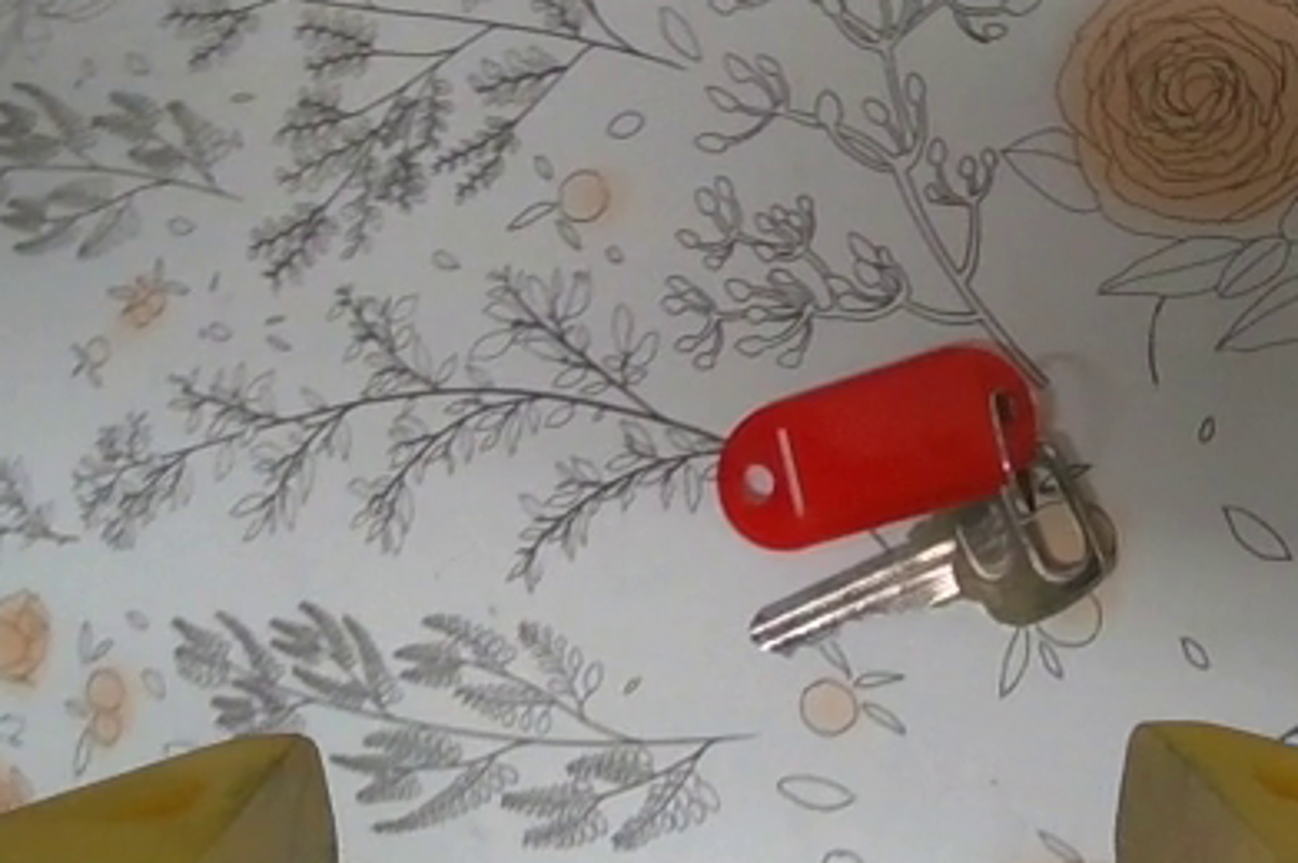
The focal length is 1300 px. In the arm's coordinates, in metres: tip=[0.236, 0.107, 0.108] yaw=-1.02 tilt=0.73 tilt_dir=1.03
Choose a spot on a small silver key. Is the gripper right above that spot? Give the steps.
Small silver key: at (907, 579)
Going straight down, the gripper lands at: (986, 665)
Error right in the image ≈ -0.010 m
Error up in the image ≈ 0.012 m
Image right, in the arm's axes = (cos(yaw), sin(yaw)) = (cos(-1.02), sin(-1.02)) = (0.523, -0.852)
Image up, in the arm's axes = (-sin(yaw), cos(yaw)) = (0.852, 0.523)
Move = error right * image right + error up * image up = -0.010 * (0.523, -0.852) + 0.012 * (0.852, 0.523) = (0.005, 0.015) m
Target = tip + move = (0.236, 0.107) + (0.005, 0.015) = (0.241, 0.122) m
Length of the move = sqrt(0.005^2 + 0.015^2) = 0.016 m
Lined up (within 0.02 m)? 0.016 < 0.02, so yes
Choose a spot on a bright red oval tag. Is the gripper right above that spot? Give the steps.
Bright red oval tag: at (874, 449)
Going straight down, the gripper lands at: (986, 665)
Error right in the image ≈ -0.013 m
Error up in the image ≈ 0.030 m
Image right, in the arm's axes = (cos(yaw), sin(yaw)) = (cos(-1.02), sin(-1.02)) = (0.523, -0.852)
Image up, in the arm's axes = (-sin(yaw), cos(yaw)) = (0.852, 0.523)
Move = error right * image right + error up * image up = -0.013 * (0.523, -0.852) + 0.030 * (0.852, 0.523) = (0.019, 0.027) m
Target = tip + move = (0.236, 0.107) + (0.019, 0.027) = (0.255, 0.134) m
Length of the move = sqrt(0.019^2 + 0.027^2) = 0.033 m
Lined up (within 0.02 m)? 0.033 >= 0.02, so no
